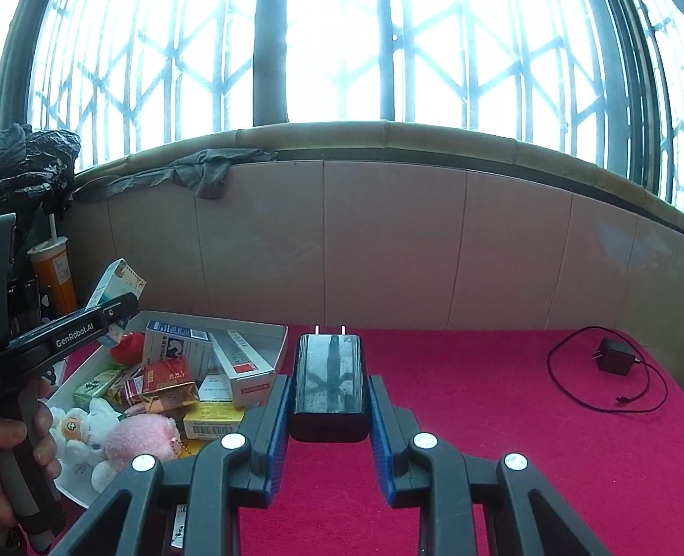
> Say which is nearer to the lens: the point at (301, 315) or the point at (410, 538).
point at (410, 538)
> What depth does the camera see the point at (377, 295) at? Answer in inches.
18.0
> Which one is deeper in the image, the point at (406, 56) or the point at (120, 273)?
point at (406, 56)
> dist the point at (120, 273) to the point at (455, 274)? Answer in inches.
16.8
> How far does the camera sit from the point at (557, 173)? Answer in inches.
16.0
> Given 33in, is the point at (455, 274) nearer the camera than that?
yes
